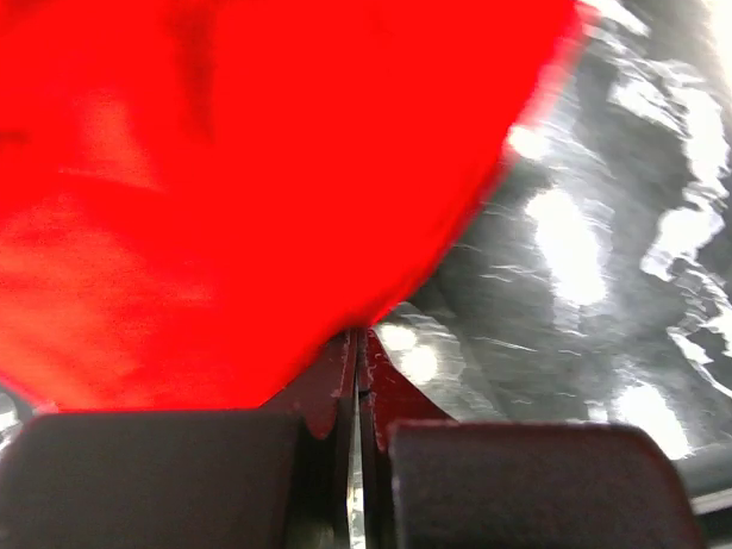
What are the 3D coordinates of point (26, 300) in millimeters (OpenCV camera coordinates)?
(-126, 10, 170)

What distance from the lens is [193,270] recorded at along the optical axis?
156 millimetres

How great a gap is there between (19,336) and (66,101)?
0.094 metres

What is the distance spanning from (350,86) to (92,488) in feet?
0.393

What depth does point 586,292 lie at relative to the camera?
0.145 m

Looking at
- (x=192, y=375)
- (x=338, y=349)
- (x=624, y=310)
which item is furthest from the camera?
(x=192, y=375)

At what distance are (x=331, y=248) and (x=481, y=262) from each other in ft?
0.156

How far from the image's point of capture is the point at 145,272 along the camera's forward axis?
0.158m

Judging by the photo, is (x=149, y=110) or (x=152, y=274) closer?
(x=149, y=110)

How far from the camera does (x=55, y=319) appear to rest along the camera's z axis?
172 mm

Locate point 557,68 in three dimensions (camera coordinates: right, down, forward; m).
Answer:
(0.052, -0.056, 0.125)

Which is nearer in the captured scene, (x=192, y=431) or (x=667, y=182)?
(x=192, y=431)

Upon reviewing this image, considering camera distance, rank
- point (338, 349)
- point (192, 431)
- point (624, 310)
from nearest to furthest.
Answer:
point (192, 431) → point (338, 349) → point (624, 310)

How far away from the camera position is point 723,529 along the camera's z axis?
0.552 ft

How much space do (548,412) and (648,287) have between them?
0.054 m

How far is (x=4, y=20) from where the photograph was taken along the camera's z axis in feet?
0.449

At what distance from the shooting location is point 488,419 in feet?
0.550

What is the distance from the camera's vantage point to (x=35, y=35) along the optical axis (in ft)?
0.448

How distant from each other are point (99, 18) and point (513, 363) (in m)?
0.166

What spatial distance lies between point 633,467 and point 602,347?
132 millimetres

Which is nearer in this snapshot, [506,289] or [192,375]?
[506,289]

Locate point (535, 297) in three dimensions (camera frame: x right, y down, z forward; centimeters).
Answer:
(5.4, 0.7, 14.8)

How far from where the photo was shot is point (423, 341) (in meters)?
0.159
